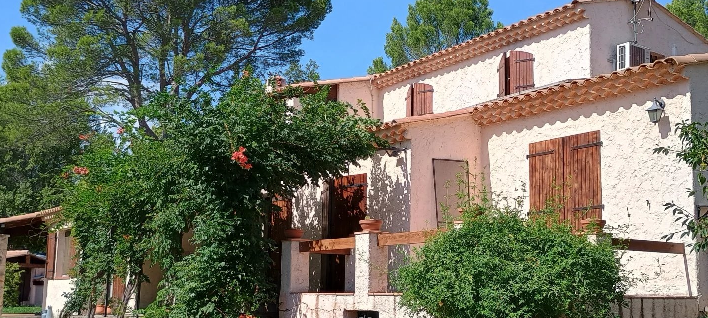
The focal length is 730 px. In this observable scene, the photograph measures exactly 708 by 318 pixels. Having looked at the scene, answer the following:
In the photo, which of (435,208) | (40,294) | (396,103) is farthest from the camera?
(40,294)

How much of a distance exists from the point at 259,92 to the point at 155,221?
8.76 ft

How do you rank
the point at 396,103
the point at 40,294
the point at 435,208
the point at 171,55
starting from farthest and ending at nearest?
the point at 40,294 → the point at 171,55 → the point at 396,103 → the point at 435,208

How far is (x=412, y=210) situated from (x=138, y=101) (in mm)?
13416

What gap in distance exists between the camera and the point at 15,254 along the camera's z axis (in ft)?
100

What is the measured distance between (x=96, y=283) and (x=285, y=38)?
499 inches

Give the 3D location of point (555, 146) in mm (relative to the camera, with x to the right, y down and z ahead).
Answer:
(3454, -208, 12486)

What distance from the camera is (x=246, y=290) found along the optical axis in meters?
11.2

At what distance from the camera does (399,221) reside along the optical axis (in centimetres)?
1259

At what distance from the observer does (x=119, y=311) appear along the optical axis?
13884 millimetres

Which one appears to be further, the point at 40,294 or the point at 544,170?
the point at 40,294

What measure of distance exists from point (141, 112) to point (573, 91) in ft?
23.3

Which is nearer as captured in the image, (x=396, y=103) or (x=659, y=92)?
(x=659, y=92)

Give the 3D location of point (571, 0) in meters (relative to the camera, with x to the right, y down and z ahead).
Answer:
(4.31, -3.14, 14.52)

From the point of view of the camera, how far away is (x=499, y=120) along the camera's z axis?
13501mm

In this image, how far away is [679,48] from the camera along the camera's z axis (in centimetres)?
1561

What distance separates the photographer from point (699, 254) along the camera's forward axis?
1017cm

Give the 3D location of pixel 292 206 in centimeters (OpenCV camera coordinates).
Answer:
(-120, 94, 1439)

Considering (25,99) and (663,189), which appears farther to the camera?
(25,99)

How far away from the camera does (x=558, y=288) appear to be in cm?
769

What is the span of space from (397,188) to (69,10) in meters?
14.2

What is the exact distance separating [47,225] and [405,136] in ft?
33.9

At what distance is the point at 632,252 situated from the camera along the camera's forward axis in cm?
1117
